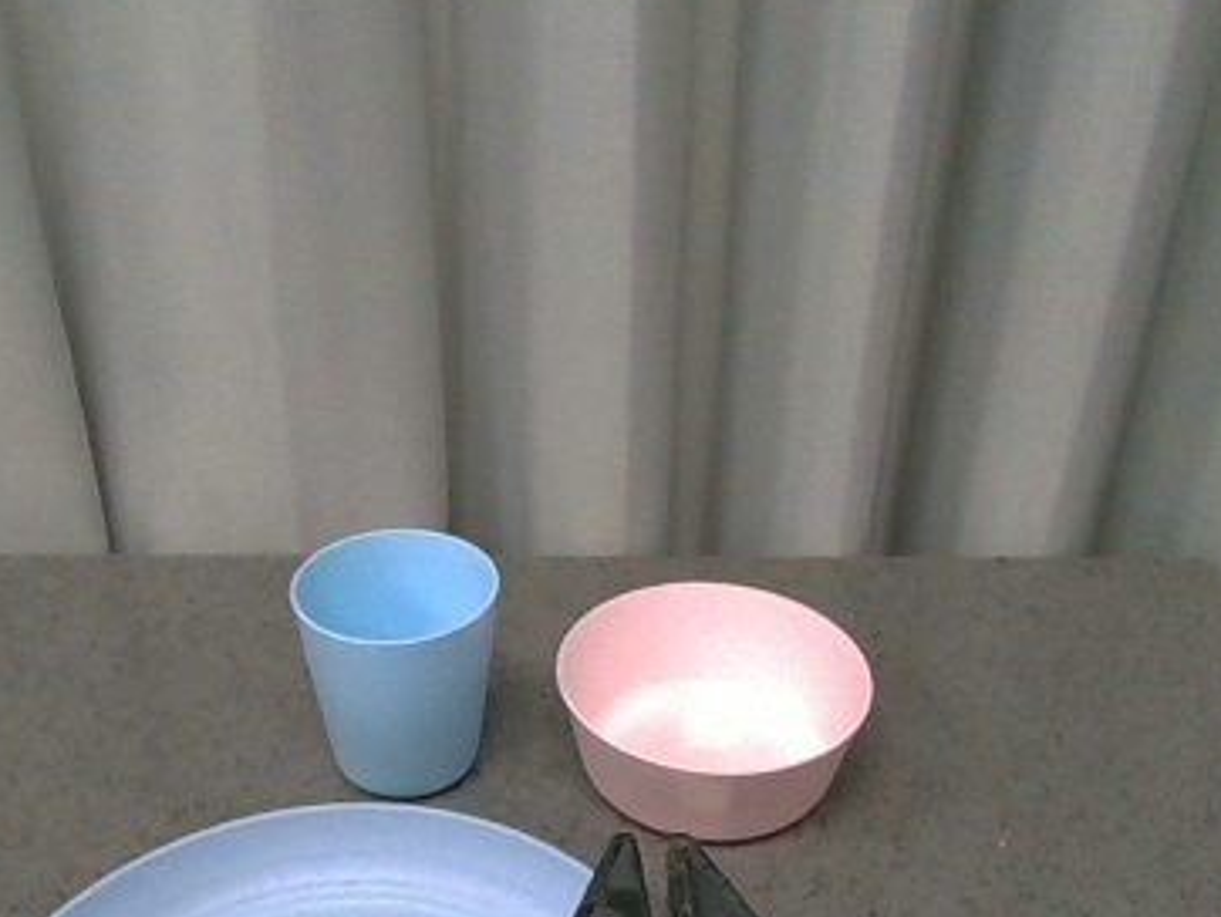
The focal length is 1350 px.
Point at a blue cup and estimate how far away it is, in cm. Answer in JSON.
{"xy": [396, 608], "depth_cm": 53.2}
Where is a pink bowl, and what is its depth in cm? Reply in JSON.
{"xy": [720, 699], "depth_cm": 55.8}
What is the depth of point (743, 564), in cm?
67.0
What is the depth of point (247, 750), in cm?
54.3
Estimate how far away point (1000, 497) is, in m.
0.665
